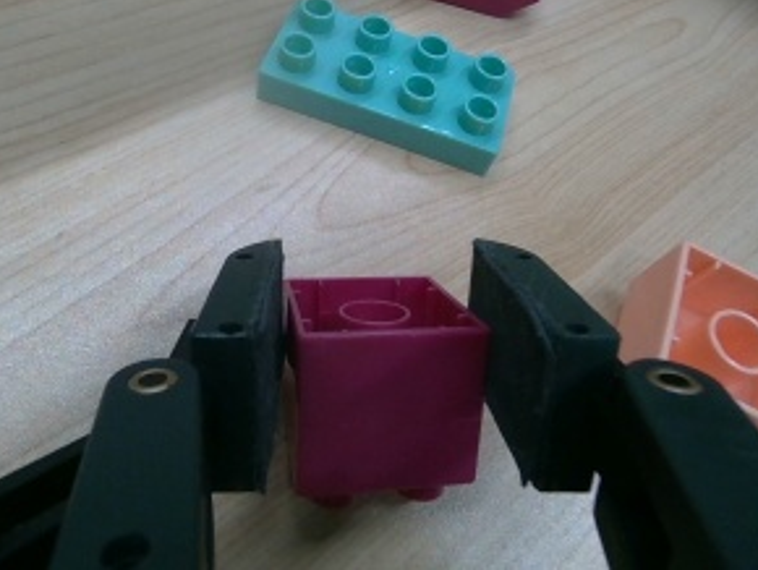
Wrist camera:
- the magenta block seen at 382,380 breadth: 2.8 centimetres.
- nearer the camera, the magenta block seen at 382,380 or the orange block seen at 741,335: The magenta block.
- line length the magenta block seen at 382,380 to the orange block seen at 741,335: 8.0 centimetres.
